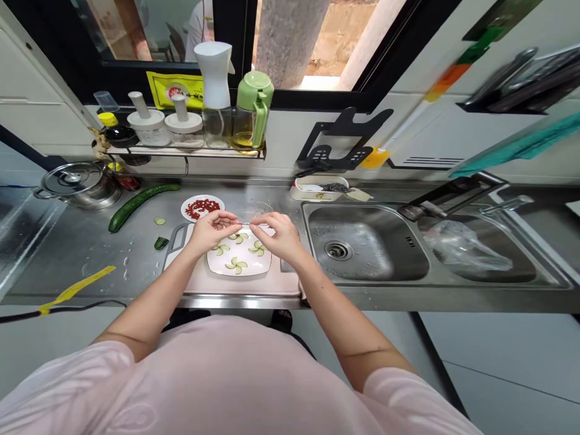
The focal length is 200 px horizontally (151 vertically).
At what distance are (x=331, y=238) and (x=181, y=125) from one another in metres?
0.779

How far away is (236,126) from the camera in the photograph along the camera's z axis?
0.400 meters

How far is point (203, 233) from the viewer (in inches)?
13.16

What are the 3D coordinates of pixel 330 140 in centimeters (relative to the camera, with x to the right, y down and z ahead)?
(10.8, -28.7, 59.5)

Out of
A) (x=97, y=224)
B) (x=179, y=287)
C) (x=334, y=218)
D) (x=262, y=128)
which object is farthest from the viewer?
(x=334, y=218)

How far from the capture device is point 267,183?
0.745 meters

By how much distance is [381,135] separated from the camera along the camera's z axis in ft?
1.973

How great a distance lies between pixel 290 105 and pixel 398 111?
0.825 feet

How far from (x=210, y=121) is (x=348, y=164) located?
1.373 ft

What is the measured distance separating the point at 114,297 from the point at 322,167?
0.749m

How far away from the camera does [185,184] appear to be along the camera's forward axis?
0.672 meters

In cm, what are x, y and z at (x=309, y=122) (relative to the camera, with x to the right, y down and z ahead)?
(5.3, -37.5, 61.2)

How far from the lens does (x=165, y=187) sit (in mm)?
614

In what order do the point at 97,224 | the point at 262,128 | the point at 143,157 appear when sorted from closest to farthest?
the point at 262,128 < the point at 143,157 < the point at 97,224

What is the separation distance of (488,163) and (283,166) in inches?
23.85

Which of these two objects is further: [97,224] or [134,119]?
[97,224]

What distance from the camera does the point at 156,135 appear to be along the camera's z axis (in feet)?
1.191

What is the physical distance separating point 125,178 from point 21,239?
394mm

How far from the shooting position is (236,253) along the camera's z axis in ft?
1.825

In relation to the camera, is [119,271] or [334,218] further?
[334,218]

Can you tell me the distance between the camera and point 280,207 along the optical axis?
28.46 inches

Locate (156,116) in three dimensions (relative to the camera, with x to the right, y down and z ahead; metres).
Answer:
(-0.274, -0.284, 0.345)

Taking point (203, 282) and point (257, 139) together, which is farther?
point (203, 282)
